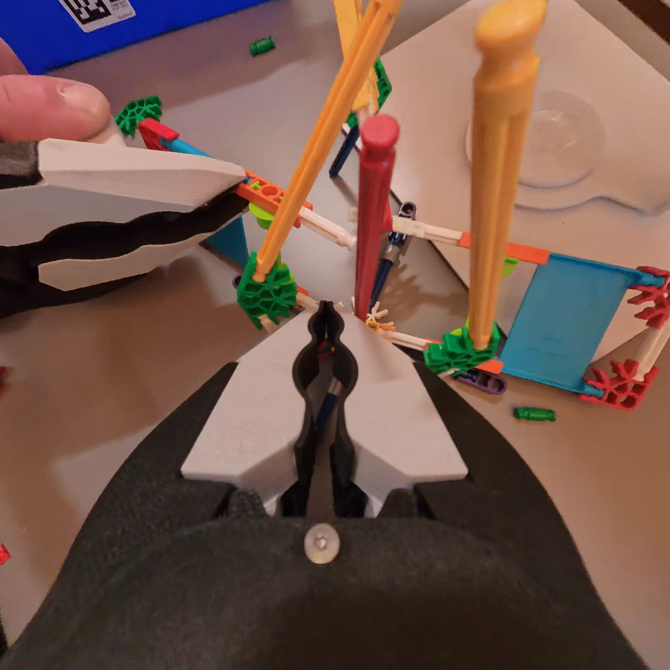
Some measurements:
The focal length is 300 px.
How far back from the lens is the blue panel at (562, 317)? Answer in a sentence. In this image, the depth of the blue panel at (562, 317) is roughly 5.4 in.
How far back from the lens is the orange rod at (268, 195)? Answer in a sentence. In this image, the depth of the orange rod at (268, 195) is roughly 5.1 in.
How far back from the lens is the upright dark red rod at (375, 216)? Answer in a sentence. In this image, the depth of the upright dark red rod at (375, 216) is roughly 2.8 in.
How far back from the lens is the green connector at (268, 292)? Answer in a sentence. In this image, the depth of the green connector at (268, 292) is roughly 4.7 in.
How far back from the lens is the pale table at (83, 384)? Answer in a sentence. In this image, the depth of the pale table at (83, 384) is roughly 7.0 in.
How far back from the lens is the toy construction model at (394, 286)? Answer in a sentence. In this image, the depth of the toy construction model at (394, 286) is roughly 7.0 in.
